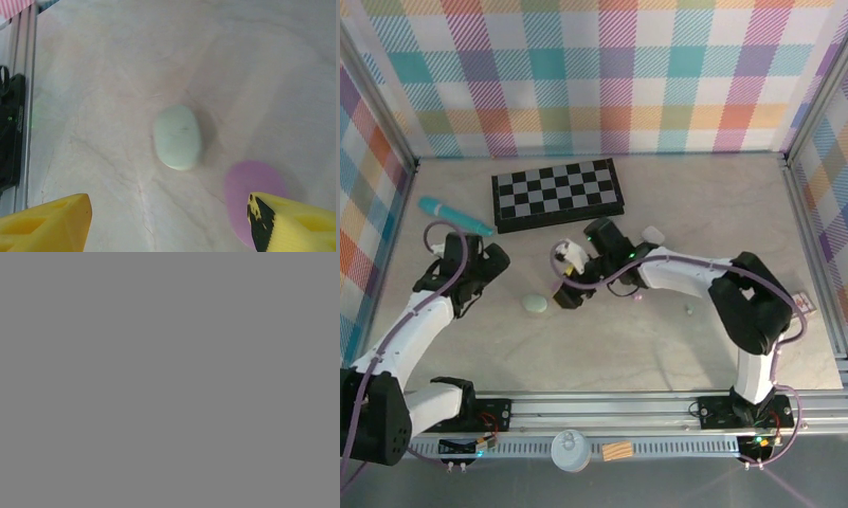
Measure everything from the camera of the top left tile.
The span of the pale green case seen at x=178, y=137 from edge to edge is 4 centimeters.
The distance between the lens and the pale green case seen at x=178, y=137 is 18 centimeters.
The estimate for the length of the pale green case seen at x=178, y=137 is 6 centimeters.
